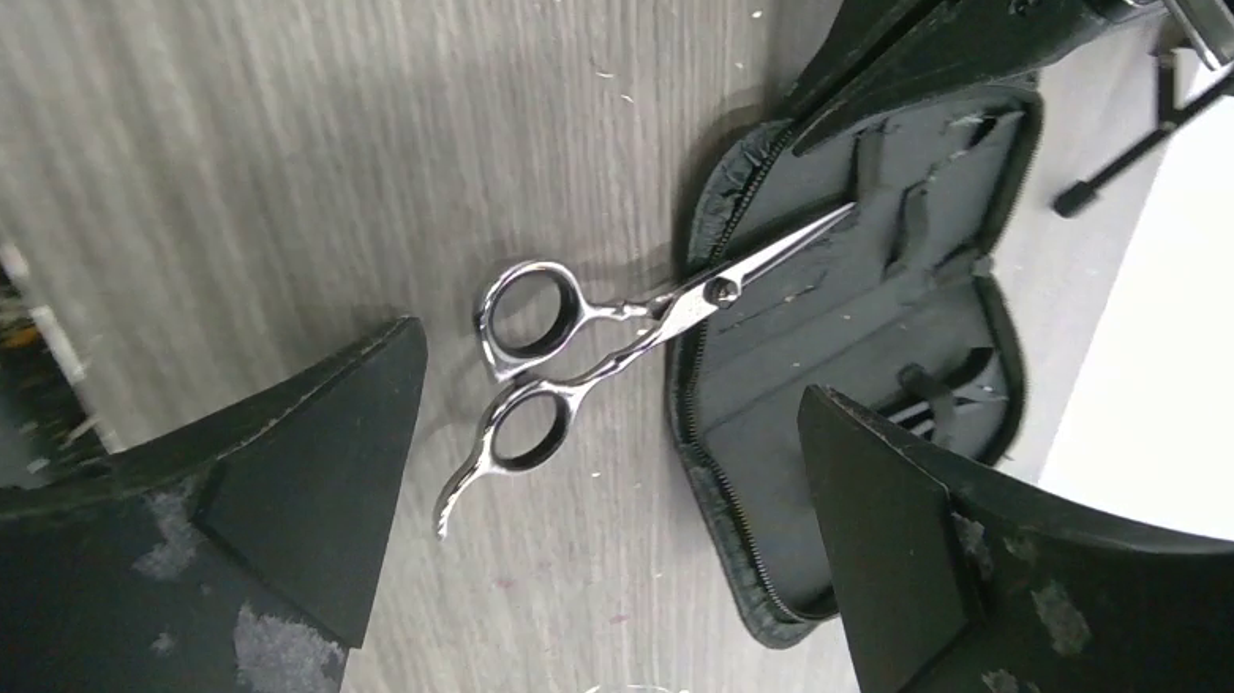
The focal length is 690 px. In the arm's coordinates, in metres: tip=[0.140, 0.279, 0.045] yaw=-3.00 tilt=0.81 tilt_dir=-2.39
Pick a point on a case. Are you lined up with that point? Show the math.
Case: at (877, 332)
Spot straight below the gripper: (510, 333)
Error right in the image ≈ 0.178 m
Error up in the image ≈ -0.055 m
Image right, in the arm's axes = (cos(yaw), sin(yaw)) = (cos(-3.00), sin(-3.00)) = (-0.990, -0.141)
Image up, in the arm's axes = (-sin(yaw), cos(yaw)) = (0.141, -0.990)
Move = error right × image right + error up × image up = 0.178 × (-0.990, -0.141) + (-0.055) × (0.141, -0.990) = (-0.184, 0.029) m
Goal = tip + move = (0.140, 0.279) + (-0.184, 0.029) = (-0.044, 0.308) m
Length of the move = √((-0.184)² + 0.029²) = 0.186 m
Lined up (within 0.02 m)? 0.186 ≥ 0.02, so no
